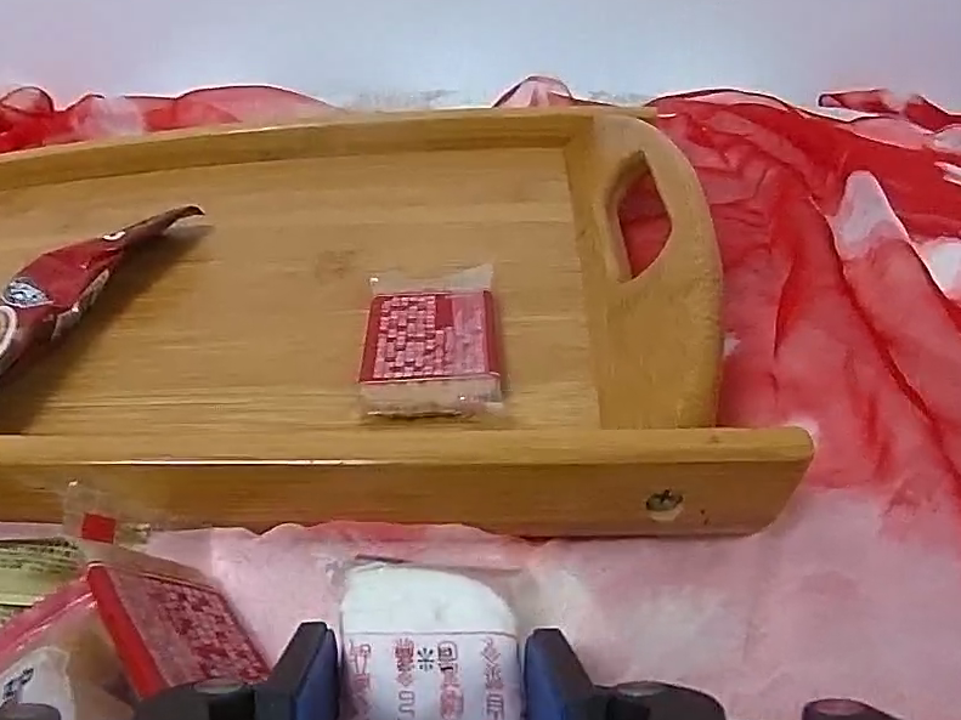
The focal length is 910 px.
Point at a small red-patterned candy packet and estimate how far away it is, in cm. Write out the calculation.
Pixel: (431, 351)
Endpoints: (363, 345), (499, 340)
Span in the image = √((499 − 363)² + (345 − 340)²) = 136 px
Physical span ≈ 3.8 cm
Distance = focal length × physical span ÷ span in the image = 910 × 3.8 ÷ 136 = 25.4 cm
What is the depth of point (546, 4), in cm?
58.4
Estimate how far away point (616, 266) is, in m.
0.279
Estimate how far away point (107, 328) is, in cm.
28.7
